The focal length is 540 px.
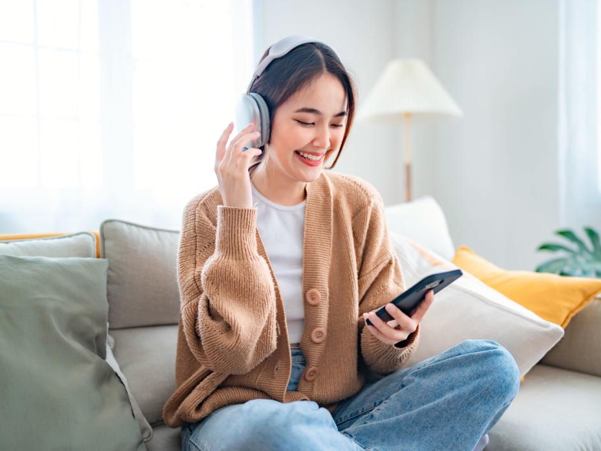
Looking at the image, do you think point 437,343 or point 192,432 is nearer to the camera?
point 192,432

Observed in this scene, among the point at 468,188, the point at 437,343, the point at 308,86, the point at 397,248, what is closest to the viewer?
the point at 308,86

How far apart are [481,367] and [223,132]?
69 cm

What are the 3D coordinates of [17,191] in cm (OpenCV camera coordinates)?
(-98, -12, 187)

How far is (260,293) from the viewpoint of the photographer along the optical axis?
41.5 inches

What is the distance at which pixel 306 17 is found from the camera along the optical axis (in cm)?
271

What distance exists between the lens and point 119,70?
81.4 inches

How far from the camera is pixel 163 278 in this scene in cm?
146

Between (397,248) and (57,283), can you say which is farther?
(397,248)

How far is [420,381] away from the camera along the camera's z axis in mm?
1063

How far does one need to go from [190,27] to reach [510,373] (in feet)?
6.15

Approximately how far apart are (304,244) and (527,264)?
1998 mm

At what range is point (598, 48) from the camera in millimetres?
2486

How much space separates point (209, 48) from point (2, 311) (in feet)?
5.32

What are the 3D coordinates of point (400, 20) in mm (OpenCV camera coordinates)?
(573, -1167, 3074)

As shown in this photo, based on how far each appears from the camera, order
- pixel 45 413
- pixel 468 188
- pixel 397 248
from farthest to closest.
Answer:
pixel 468 188 > pixel 397 248 > pixel 45 413

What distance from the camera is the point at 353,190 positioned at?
1.33 metres

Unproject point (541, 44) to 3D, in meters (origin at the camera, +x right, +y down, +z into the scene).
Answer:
(1.19, -0.89, 2.66)

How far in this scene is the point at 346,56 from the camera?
114 inches

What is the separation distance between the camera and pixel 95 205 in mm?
2051

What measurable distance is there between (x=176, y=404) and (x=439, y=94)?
1.96 meters

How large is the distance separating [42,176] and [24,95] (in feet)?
0.93

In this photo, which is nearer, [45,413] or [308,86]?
[45,413]
